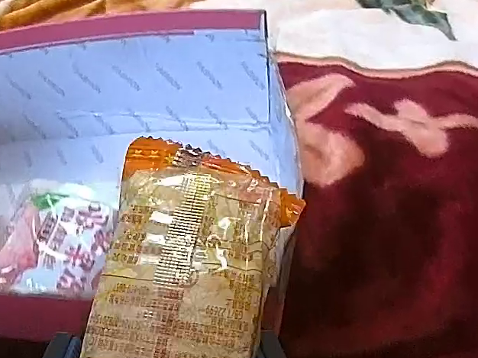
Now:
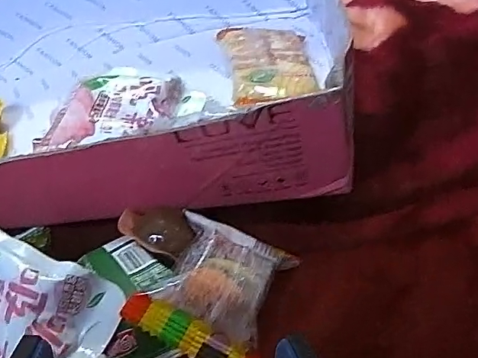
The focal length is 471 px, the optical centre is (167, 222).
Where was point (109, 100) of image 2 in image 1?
[56, 226]
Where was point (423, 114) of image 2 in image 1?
[359, 276]
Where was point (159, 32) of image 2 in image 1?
[116, 125]
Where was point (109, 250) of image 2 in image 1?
out of view
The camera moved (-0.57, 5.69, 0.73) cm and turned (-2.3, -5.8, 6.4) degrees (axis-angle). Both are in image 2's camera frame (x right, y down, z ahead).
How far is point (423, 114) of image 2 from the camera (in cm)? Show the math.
In image 1: (359, 276)
Lens distortion: too large to triangulate
Depth by eye ≈ 19.3 cm
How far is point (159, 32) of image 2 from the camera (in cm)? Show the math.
In image 1: (116, 125)
Lens distortion: too large to triangulate
Depth by eye ≈ 31.4 cm
